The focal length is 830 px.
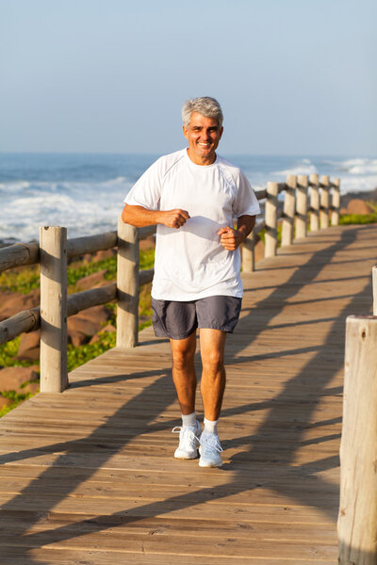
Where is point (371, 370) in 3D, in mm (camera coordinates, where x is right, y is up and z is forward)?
(549, -264, 2486)

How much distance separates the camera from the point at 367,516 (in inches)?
101

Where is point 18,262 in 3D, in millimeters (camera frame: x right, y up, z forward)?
(-1092, 130, 5328)

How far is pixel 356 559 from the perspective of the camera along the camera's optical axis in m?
2.61

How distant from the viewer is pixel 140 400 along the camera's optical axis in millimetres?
5629

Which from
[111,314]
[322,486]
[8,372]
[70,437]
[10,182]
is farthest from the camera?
[10,182]

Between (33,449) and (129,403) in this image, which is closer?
(33,449)

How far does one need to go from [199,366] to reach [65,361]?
131cm

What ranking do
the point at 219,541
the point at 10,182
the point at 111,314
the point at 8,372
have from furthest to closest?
the point at 10,182
the point at 111,314
the point at 8,372
the point at 219,541

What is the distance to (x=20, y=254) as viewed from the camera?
5.36 m

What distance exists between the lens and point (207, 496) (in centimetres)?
389

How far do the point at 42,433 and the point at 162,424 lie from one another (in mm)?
736

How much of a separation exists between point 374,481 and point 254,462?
6.20 feet

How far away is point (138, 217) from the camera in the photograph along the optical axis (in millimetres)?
4266

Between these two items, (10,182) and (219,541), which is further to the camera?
(10,182)

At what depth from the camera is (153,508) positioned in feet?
12.2

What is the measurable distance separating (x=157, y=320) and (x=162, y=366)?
2280 millimetres

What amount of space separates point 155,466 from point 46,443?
0.72 m

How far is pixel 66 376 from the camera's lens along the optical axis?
5.87m

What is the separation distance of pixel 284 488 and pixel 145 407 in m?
1.64

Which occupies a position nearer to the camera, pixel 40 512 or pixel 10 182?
pixel 40 512

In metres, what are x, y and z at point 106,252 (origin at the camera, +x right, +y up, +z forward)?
(-2.05, 0.75, 20.91)

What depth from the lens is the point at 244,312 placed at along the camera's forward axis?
9.17 m
